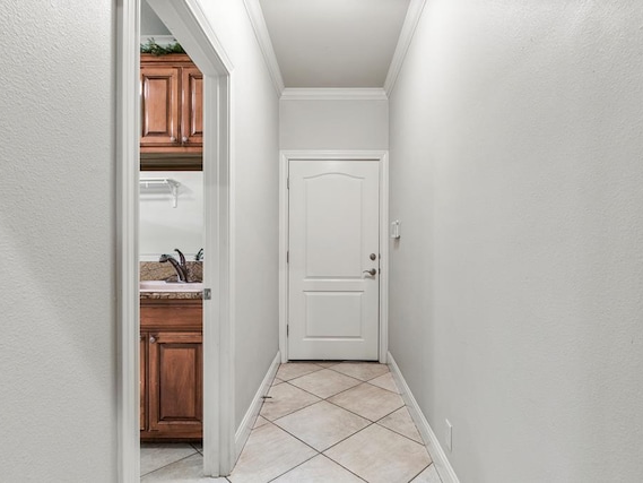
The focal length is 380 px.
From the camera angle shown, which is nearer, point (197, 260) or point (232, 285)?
point (232, 285)

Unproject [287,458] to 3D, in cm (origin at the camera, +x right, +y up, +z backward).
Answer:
(-18, -117, -203)

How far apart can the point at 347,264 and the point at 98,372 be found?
2909 millimetres

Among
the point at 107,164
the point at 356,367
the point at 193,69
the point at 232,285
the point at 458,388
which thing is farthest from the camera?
the point at 356,367

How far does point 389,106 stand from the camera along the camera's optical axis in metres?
3.60

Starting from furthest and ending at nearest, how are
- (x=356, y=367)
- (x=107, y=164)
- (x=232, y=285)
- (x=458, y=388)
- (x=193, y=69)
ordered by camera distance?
(x=356, y=367), (x=193, y=69), (x=232, y=285), (x=458, y=388), (x=107, y=164)

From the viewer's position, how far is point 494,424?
1244mm

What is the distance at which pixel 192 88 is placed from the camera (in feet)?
7.92

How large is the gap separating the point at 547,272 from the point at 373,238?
107 inches

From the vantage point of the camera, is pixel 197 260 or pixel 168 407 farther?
pixel 197 260

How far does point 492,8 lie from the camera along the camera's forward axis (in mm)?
1261

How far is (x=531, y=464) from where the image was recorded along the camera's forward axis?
1.02m

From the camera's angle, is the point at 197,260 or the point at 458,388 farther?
the point at 197,260

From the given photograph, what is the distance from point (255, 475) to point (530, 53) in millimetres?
2099

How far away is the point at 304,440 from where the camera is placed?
2212mm

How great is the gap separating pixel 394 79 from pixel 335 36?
0.72 meters

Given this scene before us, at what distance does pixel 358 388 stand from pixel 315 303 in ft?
3.18

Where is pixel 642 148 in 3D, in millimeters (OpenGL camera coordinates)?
(573, 165, -656)

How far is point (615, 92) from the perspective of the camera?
71 cm

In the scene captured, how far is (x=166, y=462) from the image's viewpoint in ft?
6.66

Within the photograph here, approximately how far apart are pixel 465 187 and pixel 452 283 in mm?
445

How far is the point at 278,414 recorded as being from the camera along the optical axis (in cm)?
254

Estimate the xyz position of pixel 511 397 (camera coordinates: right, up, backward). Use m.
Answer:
(0.58, -0.48, -1.13)
